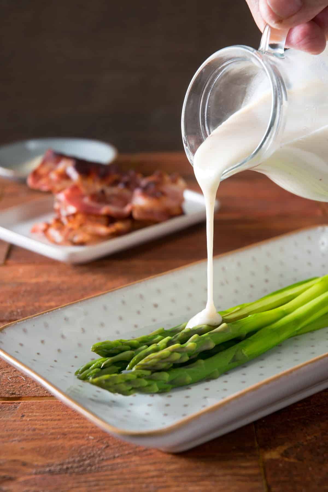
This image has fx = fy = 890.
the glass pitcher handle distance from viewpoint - 45.1 centimeters
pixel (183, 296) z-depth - 52.2 centimeters
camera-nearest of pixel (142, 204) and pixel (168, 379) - Pixel (168, 379)
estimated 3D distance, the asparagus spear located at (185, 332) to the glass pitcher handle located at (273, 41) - 15.5 centimeters
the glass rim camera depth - 41.6 centimeters
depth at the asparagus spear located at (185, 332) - 45.4 centimeters
